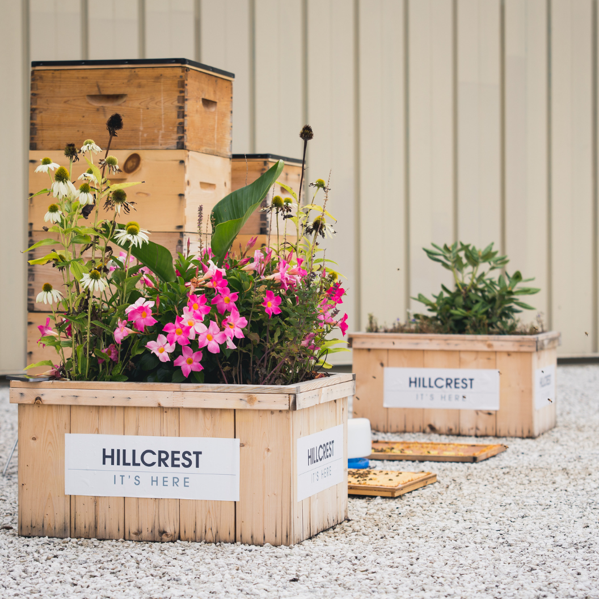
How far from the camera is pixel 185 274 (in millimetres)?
4894

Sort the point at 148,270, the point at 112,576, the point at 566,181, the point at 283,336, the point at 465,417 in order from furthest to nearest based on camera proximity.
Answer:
the point at 566,181, the point at 465,417, the point at 148,270, the point at 283,336, the point at 112,576

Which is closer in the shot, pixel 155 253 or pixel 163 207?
pixel 155 253

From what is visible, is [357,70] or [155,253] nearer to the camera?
[155,253]

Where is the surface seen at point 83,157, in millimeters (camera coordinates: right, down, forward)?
(-976, -638, 6663)

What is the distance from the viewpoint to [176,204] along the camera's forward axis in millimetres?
6156

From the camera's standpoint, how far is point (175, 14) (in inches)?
574

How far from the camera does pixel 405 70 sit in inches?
620

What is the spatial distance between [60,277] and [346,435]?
1.69 m

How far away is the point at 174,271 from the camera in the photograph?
4.92m

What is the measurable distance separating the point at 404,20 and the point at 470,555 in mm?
11847

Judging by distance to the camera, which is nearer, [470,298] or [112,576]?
[112,576]

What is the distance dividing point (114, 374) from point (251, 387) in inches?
21.6

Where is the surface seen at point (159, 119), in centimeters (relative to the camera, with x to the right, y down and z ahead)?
(-59, -75, 618)

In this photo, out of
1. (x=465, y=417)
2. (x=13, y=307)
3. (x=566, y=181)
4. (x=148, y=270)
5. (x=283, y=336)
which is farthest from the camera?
(x=566, y=181)

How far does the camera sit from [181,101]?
612 centimetres

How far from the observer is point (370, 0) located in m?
15.5

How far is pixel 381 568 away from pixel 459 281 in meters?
5.96

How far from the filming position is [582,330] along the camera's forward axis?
1675 centimetres

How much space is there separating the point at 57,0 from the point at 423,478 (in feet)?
29.3

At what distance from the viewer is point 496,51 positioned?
16.3 metres

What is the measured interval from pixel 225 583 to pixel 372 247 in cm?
1162

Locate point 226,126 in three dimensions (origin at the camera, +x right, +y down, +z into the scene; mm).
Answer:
(-332, -781, 6684)
